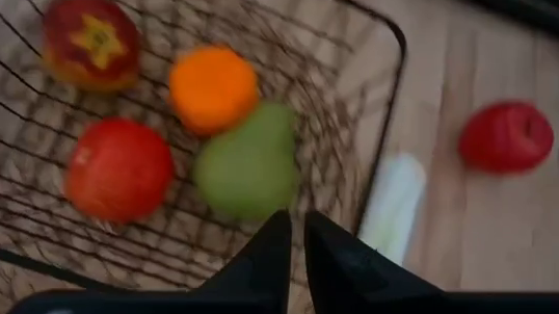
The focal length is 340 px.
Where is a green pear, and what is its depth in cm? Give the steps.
Position in the image: (246, 173)
Endpoints: (195, 161), (293, 161)
Span in the image = 293 − 195 = 98 px
Physical span ≈ 7.4 cm
Distance from the camera = focal length × physical span ÷ span in the image = 340 × 7.4 ÷ 98 = 25.7 cm
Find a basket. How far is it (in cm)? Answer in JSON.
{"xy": [23, 246], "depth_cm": 26.2}
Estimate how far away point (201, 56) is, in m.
0.262
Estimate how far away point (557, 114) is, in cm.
44.1
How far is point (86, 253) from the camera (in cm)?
27.2
